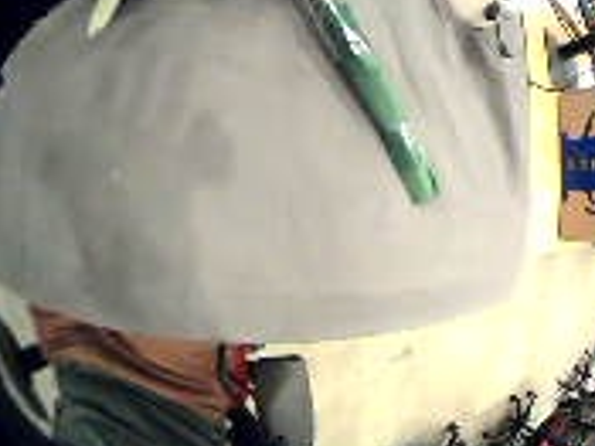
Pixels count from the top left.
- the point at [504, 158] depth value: 28 cm
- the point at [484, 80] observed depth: 26 cm
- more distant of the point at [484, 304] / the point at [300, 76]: The point at [484, 304]
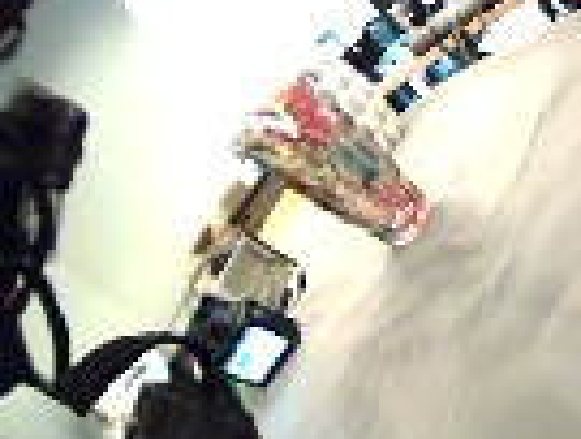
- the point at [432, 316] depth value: 25 cm
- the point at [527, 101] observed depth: 30 cm
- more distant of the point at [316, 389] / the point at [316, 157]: The point at [316, 389]
